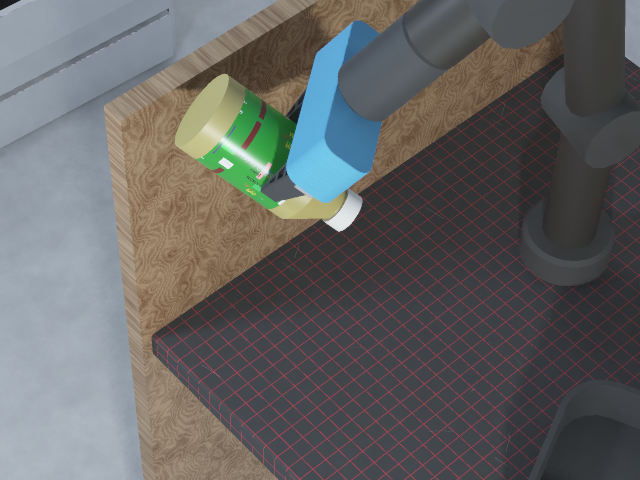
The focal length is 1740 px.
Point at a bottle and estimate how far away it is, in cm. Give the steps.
Location: (252, 149)
Opposite edges: (248, 195), (295, 129)
Span in the image = √((295 − 248)² + (195 − 129)²) = 81 px
Real span ≈ 5.7 cm
Distance from the camera = focal length × real span / span in the image = 1740 × 5.7 / 81 = 122.4 cm
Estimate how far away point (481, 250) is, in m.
1.537
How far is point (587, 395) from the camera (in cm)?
140.4
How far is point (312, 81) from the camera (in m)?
1.208
